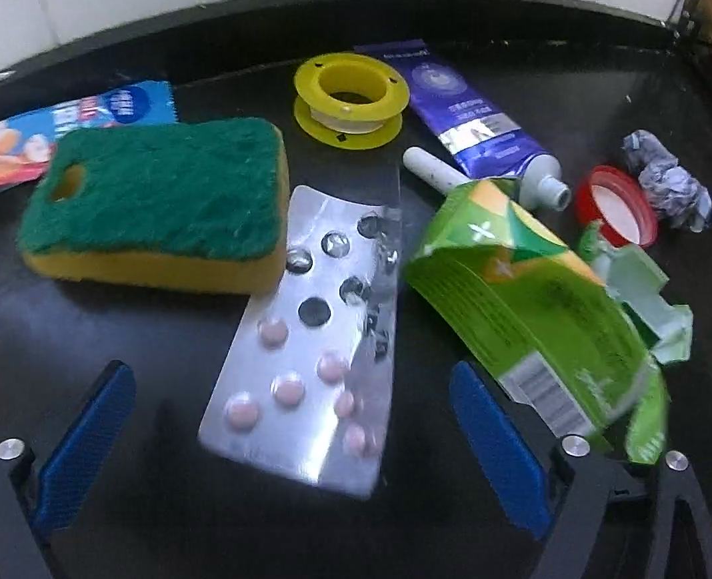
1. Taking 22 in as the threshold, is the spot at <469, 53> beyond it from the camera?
no
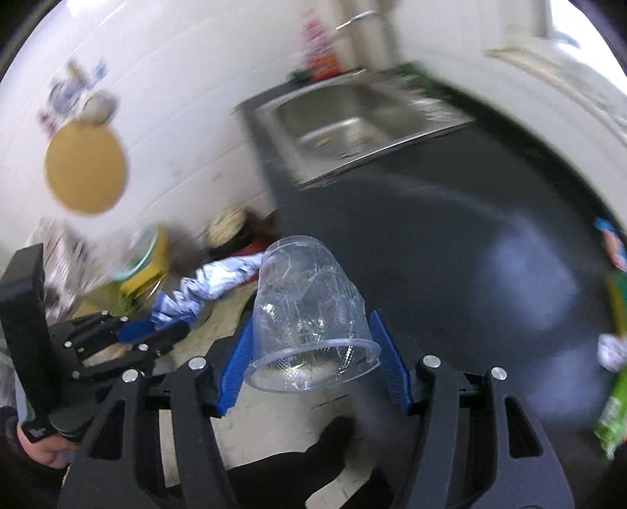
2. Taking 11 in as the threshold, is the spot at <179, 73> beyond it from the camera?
yes
